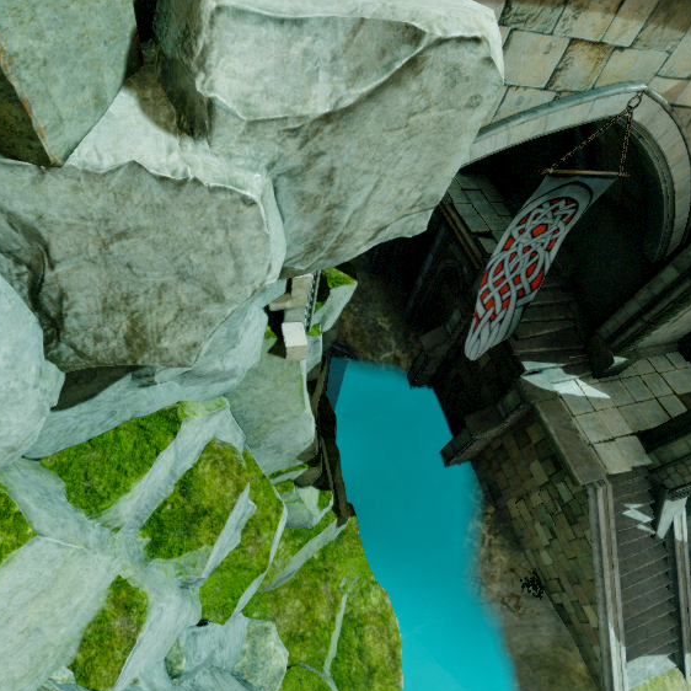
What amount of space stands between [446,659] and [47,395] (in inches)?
528

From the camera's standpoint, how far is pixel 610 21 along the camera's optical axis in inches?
184

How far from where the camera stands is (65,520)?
13.0 ft

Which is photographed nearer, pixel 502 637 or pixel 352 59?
pixel 352 59

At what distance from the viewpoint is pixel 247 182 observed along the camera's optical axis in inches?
94.9

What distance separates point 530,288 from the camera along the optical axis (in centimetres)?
882

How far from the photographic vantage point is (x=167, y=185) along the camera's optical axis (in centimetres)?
227

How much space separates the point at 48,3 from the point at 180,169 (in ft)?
2.69

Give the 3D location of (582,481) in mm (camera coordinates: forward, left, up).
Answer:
(9469, -5796, -3303)

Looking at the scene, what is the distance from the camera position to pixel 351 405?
52.2 feet

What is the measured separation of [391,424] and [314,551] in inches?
269

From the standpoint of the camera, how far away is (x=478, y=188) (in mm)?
14581

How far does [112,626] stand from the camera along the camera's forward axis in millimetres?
4276

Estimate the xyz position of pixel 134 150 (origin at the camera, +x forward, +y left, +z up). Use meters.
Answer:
(2.24, 1.19, 1.10)

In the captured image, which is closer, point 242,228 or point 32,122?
point 32,122

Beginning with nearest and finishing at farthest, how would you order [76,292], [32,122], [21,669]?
[32,122] < [76,292] < [21,669]

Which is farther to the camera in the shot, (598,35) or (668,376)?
(668,376)

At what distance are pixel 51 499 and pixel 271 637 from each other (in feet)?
20.9

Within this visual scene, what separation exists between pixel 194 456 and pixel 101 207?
14.1ft

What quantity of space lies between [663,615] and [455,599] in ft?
18.1

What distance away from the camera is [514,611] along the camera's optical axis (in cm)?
1192

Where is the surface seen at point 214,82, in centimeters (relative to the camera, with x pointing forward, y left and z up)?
(219, 73, 148)

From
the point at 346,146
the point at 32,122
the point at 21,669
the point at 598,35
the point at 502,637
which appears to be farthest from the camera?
the point at 502,637
